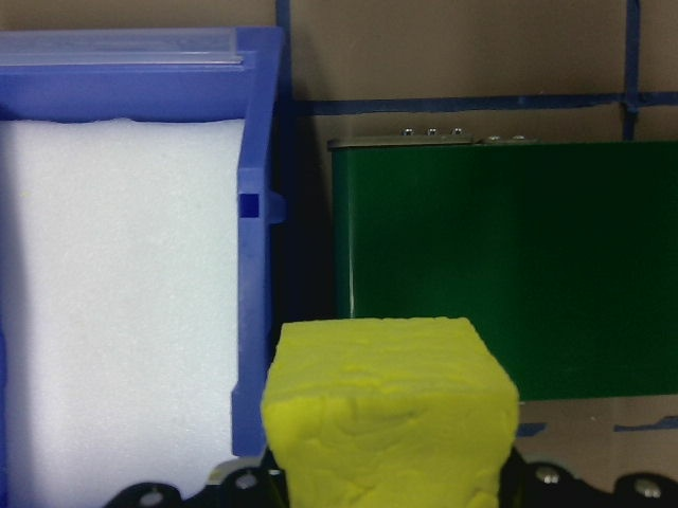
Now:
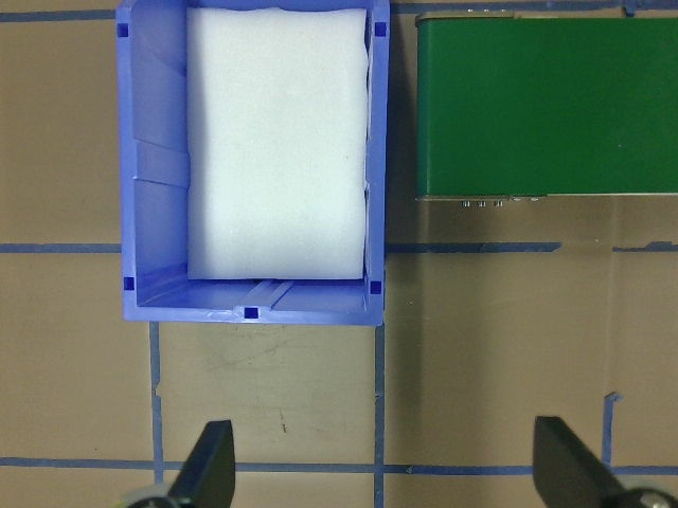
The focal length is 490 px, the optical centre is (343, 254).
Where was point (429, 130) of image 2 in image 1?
[352, 313]
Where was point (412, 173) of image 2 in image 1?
hidden
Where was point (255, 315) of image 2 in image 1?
out of view
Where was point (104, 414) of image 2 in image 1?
out of view
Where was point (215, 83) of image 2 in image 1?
[37, 230]
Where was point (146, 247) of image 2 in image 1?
out of view
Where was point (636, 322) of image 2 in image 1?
out of view
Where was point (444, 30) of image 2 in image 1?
[368, 164]
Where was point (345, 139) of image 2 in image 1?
[236, 307]
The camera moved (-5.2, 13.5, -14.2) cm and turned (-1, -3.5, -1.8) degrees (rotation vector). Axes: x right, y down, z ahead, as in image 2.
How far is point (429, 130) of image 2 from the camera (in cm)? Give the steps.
Same point in image 1: (352, 313)
Lens distortion: small
Corrected for the turn = (352, 313) rotated by (1, 3.5, 1.8) degrees = (380, 305)
Disparity in y = 305 - 130 = 175 px
Pixels from centre = 305 - 254 = 51 px
Depth = (focal length * move down - pixels from centre * move ahead) / disparity = (490 * 13.5 - 51 * (-14.2)) / 175 = (6615 - (-724.2)) / 175 = 7339.2 / 175 = 41.9 cm
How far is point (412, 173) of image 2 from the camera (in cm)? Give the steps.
Same point in image 1: hidden, so can't triangulate
Estimated depth ~ 49.5 cm
